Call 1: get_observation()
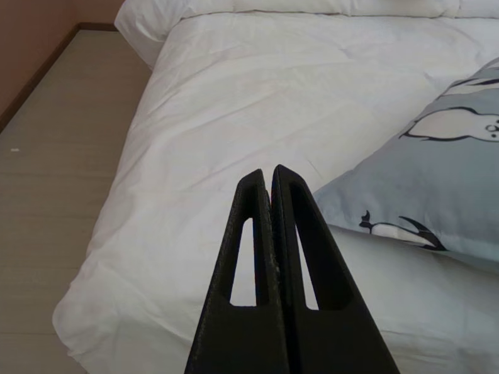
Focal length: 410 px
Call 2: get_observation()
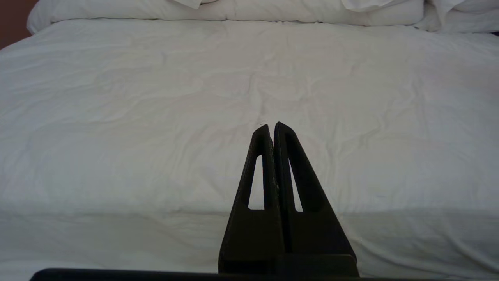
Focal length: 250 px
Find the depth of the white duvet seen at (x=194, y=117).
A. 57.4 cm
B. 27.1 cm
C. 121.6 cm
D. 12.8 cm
A.

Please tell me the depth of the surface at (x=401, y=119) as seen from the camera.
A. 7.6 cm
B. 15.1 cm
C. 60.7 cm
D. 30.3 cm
C.

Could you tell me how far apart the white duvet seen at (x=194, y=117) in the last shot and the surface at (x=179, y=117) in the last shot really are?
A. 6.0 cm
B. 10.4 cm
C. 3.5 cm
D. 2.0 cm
C.

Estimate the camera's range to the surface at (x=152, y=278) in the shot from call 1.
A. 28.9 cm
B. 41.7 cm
B.

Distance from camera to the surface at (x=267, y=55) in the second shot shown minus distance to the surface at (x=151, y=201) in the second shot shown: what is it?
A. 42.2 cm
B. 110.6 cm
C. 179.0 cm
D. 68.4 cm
A.

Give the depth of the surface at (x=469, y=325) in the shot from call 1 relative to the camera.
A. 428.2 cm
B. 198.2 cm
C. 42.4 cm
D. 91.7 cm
C.

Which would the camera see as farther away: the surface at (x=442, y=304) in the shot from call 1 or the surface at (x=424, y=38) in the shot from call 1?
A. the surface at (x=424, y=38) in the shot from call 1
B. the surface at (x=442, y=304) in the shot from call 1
A.

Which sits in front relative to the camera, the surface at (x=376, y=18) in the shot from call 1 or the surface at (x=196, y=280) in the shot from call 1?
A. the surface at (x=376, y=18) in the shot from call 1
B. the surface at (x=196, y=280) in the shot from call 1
B.

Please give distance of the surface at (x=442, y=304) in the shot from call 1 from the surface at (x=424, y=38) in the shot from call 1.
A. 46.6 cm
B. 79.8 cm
B.

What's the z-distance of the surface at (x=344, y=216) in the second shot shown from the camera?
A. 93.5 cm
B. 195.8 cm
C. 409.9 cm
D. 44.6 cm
D.

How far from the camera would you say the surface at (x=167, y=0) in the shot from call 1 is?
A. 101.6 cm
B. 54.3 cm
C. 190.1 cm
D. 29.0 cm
A.

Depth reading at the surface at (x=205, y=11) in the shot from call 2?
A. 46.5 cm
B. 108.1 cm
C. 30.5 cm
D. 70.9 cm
B.

